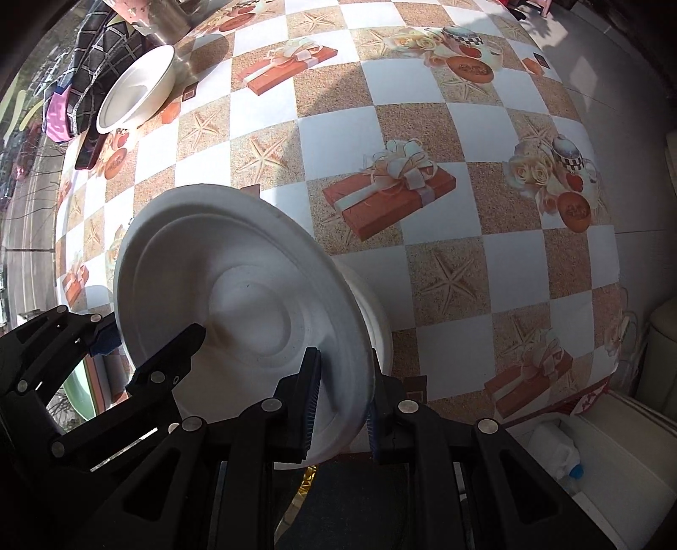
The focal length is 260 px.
### Let me check the distance from pixel (438, 126) to the round table at (465, 126).
Just about 2.7 centimetres.

### Say the depth of pixel (381, 259).
Roughly 19.8 centimetres from the viewpoint.

### Length of the straight line joining pixel (339, 435) and pixel (262, 310)?
Approximately 7.3 centimetres.

